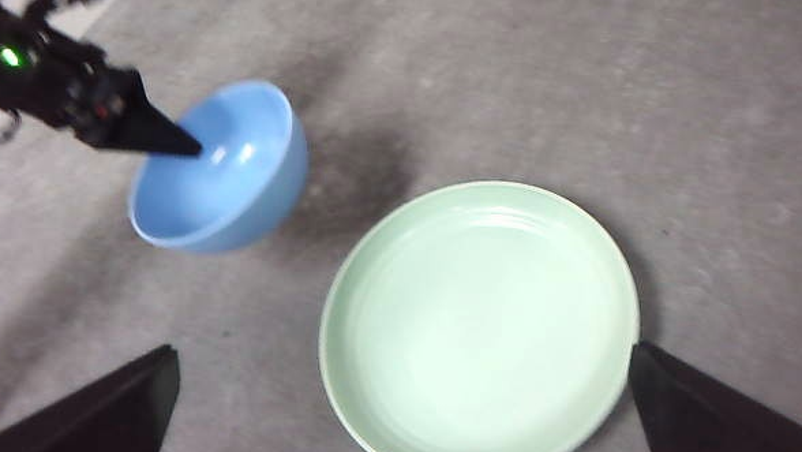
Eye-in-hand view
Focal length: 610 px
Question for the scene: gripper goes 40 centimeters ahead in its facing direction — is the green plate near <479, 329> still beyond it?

No

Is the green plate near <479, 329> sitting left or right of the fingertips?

Right

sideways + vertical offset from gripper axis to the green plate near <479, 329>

4.9 centimeters to the right; 14.1 centimeters down

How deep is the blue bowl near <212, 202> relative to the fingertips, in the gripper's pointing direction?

Roughly 34.2 centimeters

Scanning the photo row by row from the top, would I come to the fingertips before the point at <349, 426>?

Yes

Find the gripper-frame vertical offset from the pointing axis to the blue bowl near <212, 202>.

9.0 centimeters down

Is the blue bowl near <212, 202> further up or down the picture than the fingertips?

Up

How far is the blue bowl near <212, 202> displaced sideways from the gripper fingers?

14.8 centimeters to the left

